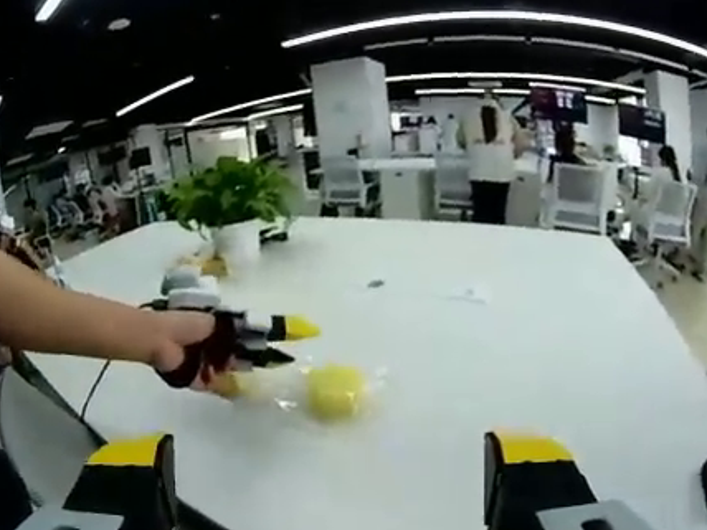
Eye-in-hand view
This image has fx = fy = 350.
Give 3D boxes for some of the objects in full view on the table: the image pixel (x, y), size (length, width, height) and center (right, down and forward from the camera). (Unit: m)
yellow ball: [336, 392], [0.071, 0.068, 0.040], [-0.019, 0.169, 0.424] m

